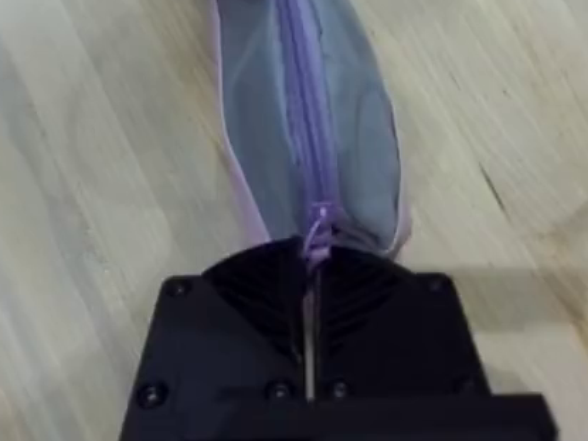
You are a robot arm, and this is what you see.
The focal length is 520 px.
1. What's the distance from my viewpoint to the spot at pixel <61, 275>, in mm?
approx. 322mm
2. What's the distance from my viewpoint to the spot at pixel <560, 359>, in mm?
approx. 292mm
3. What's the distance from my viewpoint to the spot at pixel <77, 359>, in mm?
approx. 318mm
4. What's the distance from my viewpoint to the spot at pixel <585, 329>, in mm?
approx. 292mm
